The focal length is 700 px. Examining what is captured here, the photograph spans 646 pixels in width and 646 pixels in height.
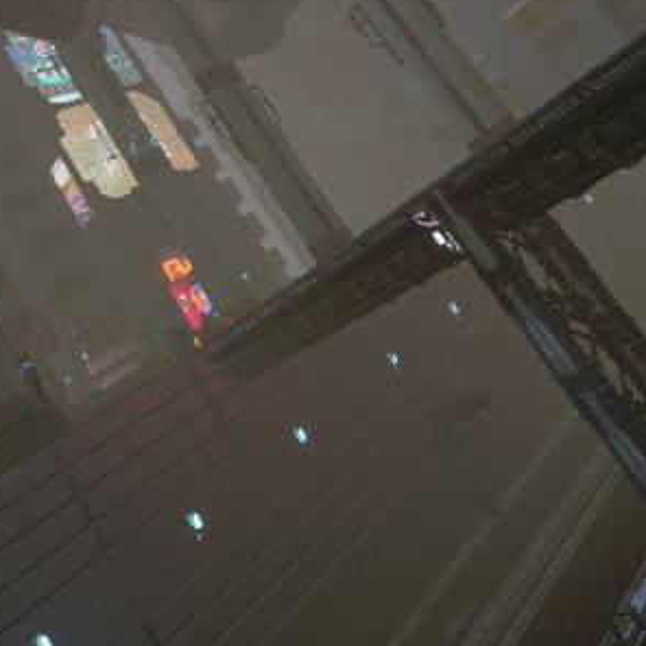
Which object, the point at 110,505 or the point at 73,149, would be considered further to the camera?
the point at 73,149

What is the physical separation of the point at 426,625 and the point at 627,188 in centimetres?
3655

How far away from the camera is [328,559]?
27990 mm

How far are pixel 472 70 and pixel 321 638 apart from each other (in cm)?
2122

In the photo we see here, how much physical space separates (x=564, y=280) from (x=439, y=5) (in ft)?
100

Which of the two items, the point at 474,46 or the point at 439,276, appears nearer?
the point at 439,276

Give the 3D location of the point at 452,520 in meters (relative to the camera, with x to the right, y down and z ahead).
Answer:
(4.92, 7.66, 32.44)

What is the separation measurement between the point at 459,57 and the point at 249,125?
8853 millimetres

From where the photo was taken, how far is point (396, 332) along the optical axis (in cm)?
3449

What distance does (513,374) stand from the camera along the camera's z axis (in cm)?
3810

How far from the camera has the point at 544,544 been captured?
28.7 m

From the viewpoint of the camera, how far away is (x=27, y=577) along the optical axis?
848 inches

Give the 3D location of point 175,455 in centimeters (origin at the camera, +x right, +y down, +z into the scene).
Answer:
(-534, 451, 2561)

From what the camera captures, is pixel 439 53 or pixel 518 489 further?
pixel 518 489

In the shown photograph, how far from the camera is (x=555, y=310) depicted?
19940mm

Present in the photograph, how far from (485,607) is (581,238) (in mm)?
26556

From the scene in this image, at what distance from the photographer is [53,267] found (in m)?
39.0

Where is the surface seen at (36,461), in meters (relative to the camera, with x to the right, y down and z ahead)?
(-9.30, 4.41, 22.58)

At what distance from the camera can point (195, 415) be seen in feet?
87.9

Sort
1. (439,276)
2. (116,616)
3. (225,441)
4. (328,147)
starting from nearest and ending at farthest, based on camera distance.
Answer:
(116,616) < (225,441) < (439,276) < (328,147)

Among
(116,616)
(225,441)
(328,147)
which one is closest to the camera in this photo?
(116,616)

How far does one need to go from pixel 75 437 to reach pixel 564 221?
1346 inches

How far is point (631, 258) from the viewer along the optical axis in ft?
160
